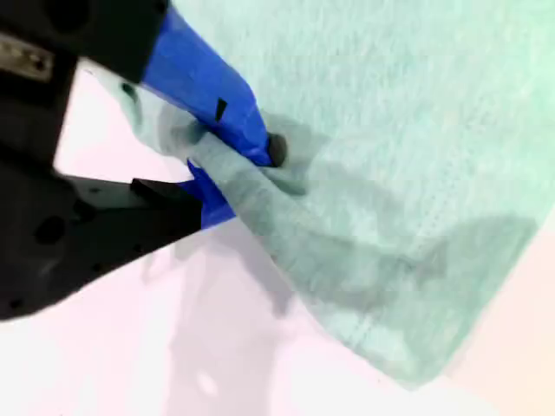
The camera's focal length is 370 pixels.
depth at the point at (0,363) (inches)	8.9
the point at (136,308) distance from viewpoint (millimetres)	184
